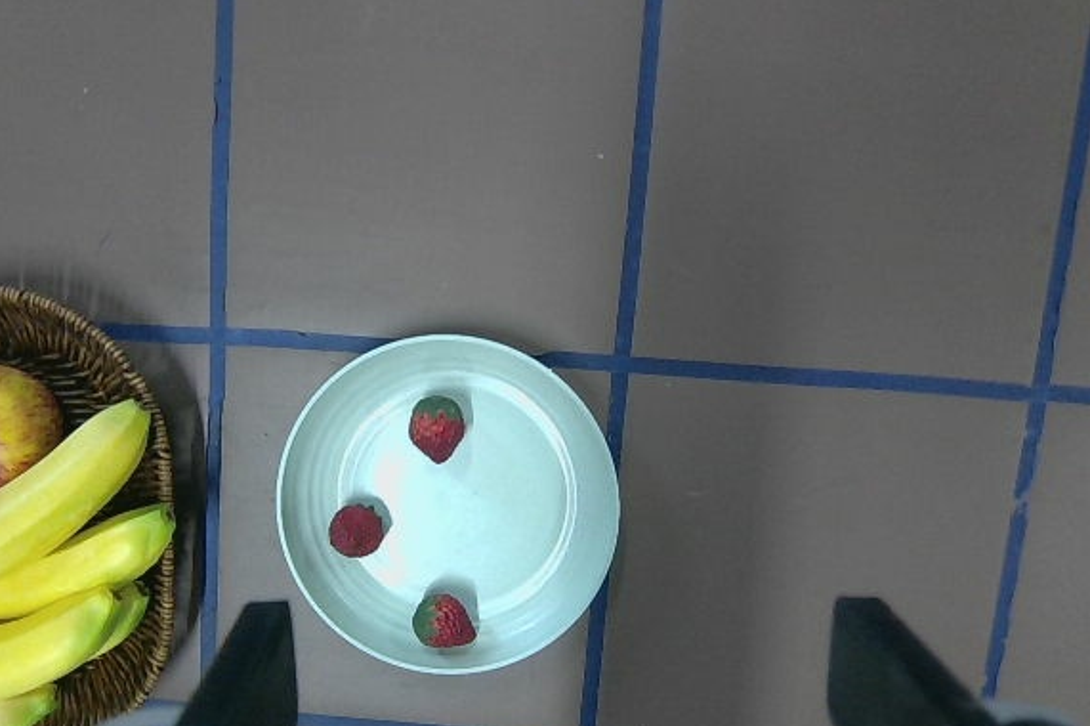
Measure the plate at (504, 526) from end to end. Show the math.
Real span ≈ 19.3 cm
Endpoints: (277, 504), (617, 504)
Span in the image = 617 - 277 = 340 px
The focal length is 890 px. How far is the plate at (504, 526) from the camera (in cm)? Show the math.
Distance = focal length × real span / span in the image = 890 × 19.3 / 340 = 50.5 cm
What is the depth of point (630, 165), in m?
0.497
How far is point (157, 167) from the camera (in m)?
0.508
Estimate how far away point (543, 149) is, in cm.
49.8
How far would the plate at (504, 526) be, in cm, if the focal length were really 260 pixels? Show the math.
Distance = focal length × real span / span in the image = 260 × 19.3 / 340 = 14.8 cm
